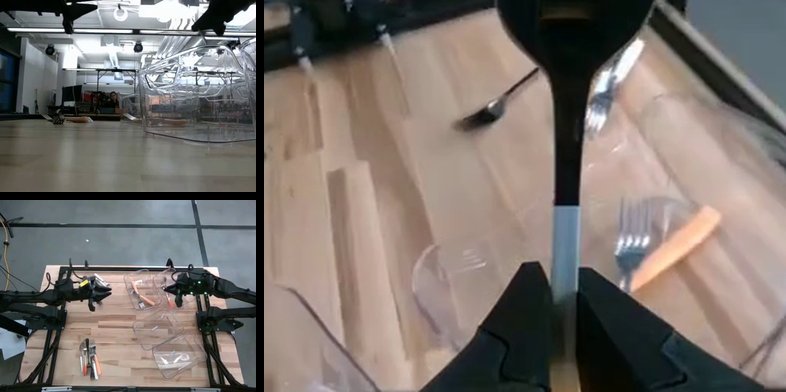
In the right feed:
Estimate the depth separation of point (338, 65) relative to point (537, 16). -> 555 mm
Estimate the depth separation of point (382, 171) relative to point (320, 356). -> 123 mm
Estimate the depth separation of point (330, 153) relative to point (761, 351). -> 184 mm
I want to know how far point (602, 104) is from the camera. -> 529 mm
